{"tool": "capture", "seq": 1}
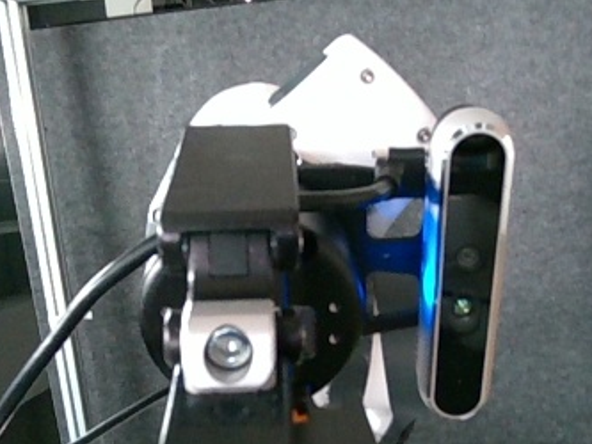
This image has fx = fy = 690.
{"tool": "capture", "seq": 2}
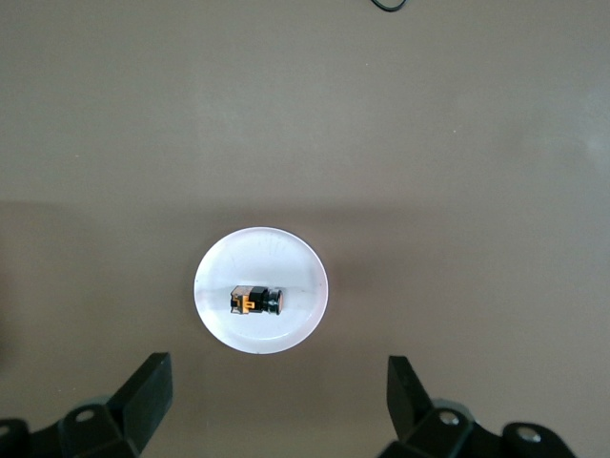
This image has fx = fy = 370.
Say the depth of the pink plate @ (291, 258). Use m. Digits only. 0.52
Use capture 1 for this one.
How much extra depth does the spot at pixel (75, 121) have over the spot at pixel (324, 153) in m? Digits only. 1.25
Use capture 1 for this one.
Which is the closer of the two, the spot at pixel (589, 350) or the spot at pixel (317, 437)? spot at pixel (317, 437)
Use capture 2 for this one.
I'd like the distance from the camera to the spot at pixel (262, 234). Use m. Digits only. 0.51
